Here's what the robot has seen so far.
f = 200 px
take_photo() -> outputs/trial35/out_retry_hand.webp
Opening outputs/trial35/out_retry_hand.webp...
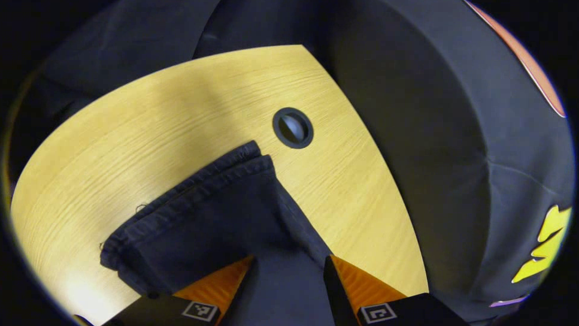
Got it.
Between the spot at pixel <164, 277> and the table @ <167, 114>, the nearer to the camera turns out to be the spot at pixel <164, 277>.
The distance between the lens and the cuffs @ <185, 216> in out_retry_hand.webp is 12.4 cm.
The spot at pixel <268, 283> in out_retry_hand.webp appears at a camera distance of 13.8 cm.
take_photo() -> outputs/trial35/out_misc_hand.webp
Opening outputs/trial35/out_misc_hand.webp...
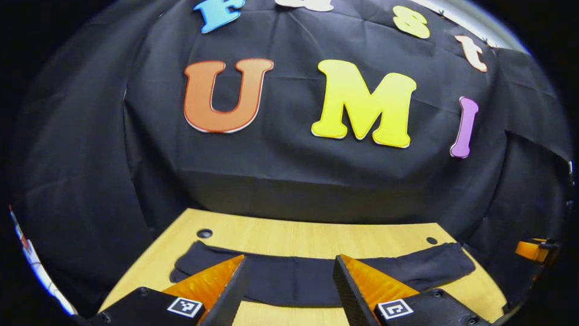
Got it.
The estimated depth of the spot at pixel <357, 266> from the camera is 11.0 cm.
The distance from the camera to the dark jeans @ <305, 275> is 37.5 cm.
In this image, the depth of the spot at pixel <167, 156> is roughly 60.1 cm.
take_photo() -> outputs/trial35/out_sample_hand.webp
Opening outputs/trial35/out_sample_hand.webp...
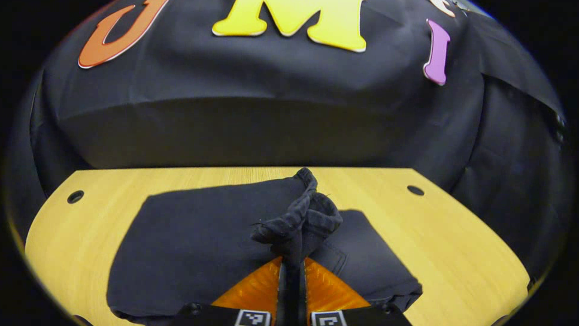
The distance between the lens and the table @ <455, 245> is 23.2 cm.
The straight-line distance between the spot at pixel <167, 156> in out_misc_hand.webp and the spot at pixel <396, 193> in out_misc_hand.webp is 85.8 cm.
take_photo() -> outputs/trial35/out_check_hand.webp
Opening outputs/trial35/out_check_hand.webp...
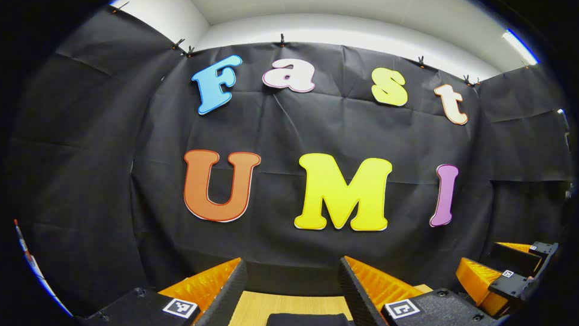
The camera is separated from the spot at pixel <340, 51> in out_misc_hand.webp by 50.5 cm.
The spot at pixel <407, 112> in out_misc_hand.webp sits 54.3 cm from the camera.
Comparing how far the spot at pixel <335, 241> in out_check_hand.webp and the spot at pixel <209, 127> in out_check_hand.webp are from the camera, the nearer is the spot at pixel <335, 241> in out_check_hand.webp.
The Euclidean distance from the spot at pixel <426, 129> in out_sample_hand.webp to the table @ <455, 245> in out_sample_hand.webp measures 42.9 cm.
